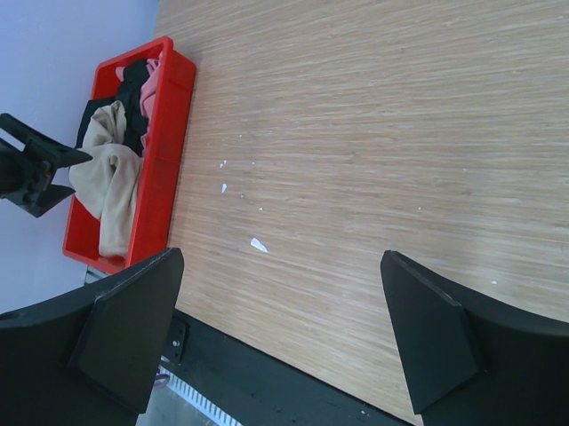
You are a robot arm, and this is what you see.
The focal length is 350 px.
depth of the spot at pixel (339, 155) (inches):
17.8
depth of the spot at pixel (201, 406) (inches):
21.2
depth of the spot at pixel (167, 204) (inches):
25.5
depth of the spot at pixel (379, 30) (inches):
17.3
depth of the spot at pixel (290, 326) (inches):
18.2
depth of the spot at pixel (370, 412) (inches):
15.1
